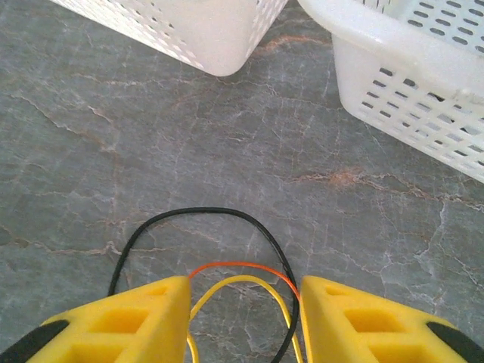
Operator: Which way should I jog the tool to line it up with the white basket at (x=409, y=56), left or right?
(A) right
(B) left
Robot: (A)
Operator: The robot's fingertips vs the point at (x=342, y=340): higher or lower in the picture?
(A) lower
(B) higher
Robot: (B)
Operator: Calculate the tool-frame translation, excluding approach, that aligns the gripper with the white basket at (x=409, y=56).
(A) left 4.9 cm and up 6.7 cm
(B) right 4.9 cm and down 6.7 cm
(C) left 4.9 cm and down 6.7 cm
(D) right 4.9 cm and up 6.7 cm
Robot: (D)
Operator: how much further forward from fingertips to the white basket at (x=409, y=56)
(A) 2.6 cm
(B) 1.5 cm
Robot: (A)
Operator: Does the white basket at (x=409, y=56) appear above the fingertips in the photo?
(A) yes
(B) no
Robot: (A)
